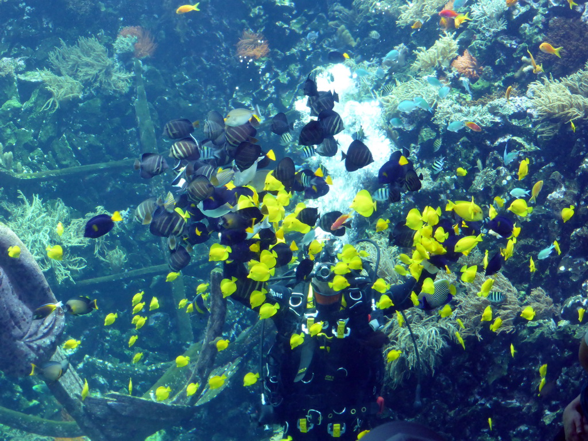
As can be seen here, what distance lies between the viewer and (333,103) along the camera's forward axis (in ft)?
14.5

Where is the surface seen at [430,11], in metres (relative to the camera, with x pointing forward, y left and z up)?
(9.32, -3.85, 5.88)

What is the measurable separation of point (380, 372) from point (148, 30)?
12.2 metres

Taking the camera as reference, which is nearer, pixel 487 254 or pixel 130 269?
pixel 487 254

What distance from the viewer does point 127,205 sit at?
927 centimetres

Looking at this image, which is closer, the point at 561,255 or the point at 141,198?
the point at 561,255

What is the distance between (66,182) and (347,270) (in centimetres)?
862

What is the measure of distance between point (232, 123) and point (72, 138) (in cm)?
772

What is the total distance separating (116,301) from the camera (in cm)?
836

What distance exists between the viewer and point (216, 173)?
12.4 ft

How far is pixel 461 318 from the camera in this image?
4320mm

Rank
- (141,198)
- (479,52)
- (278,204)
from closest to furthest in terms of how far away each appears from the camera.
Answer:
1. (278,204)
2. (479,52)
3. (141,198)

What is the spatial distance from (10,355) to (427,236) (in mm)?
6431

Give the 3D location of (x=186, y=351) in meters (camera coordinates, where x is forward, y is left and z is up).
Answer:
(6.95, 2.25, -2.74)

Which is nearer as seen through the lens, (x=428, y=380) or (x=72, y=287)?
(x=428, y=380)

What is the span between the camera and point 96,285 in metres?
7.88

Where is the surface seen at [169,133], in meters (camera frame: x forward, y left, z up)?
(4.07, 1.53, 1.07)

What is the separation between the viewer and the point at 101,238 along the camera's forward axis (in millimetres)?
8453

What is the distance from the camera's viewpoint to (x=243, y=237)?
3119mm

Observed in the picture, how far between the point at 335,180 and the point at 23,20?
11.1 meters

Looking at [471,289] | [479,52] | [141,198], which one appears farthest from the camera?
[141,198]

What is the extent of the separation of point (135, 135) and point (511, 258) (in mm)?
9640

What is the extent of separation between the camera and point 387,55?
27.1 feet
